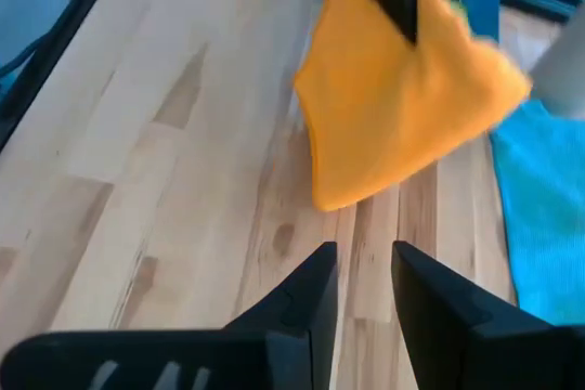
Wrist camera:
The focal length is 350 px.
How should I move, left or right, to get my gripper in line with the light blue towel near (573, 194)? right
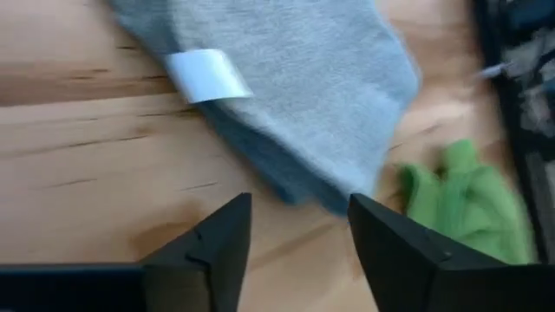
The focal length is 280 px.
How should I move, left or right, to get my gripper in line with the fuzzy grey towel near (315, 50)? right
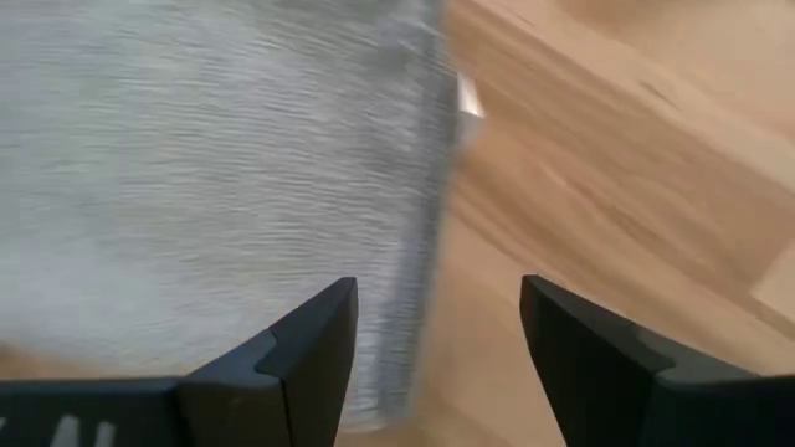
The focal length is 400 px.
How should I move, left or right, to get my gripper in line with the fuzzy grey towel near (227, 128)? left
